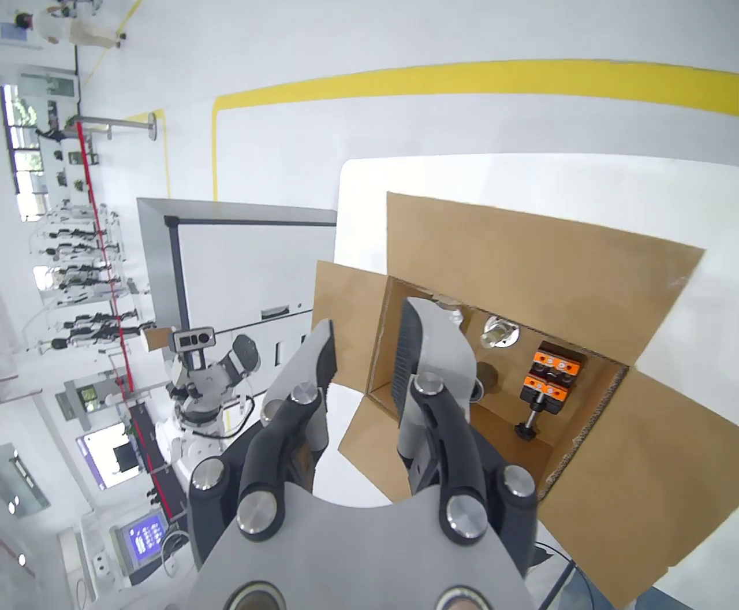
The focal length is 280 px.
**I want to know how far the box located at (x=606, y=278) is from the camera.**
Its depth is about 23 centimeters.

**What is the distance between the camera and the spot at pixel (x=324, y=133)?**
About 144 centimeters from the camera.

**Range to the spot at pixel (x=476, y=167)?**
Roughly 45 centimeters.

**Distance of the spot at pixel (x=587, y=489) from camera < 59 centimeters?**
Yes.

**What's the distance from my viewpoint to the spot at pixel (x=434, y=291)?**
Approximately 38 centimeters.

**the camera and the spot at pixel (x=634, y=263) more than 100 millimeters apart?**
Yes.

